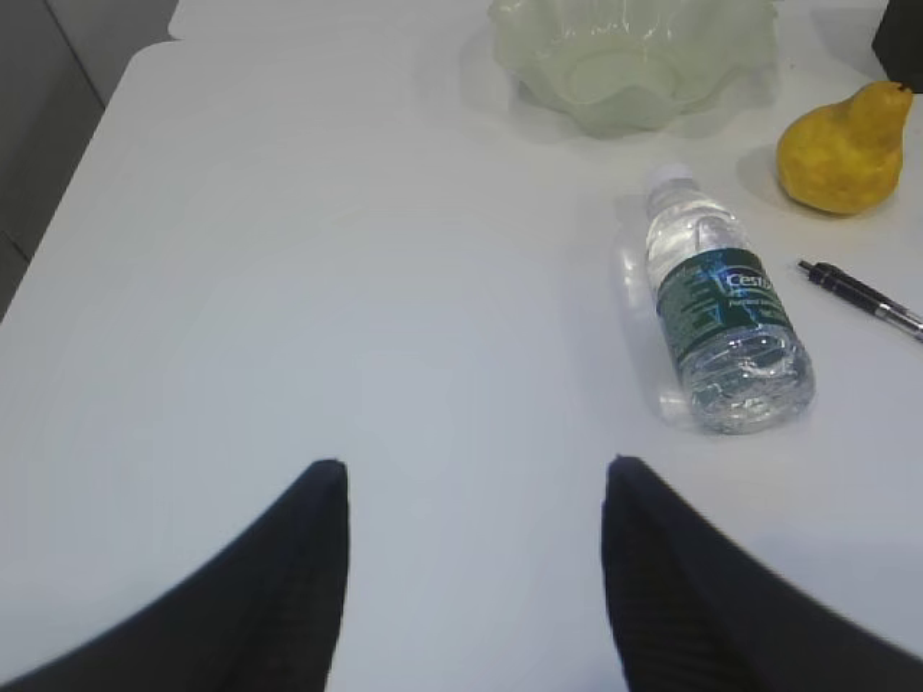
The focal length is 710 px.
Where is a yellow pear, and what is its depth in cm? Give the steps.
Location: (841, 152)
Edge pixels: (830, 212), (848, 100)
Size in pixels = √((848 − 830)² + (212 − 100)²) = 113 px
Actual size ≈ 6.9 cm
Depth = focal length × actual size / size in pixels = 710 × 6.9 / 113 = 43.4 cm
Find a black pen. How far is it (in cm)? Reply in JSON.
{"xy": [825, 274], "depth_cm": 43.3}
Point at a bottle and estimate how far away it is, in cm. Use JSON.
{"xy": [744, 371], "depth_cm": 34.1}
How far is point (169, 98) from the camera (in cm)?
60.5
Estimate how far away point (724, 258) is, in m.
0.378
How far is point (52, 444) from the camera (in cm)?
39.5
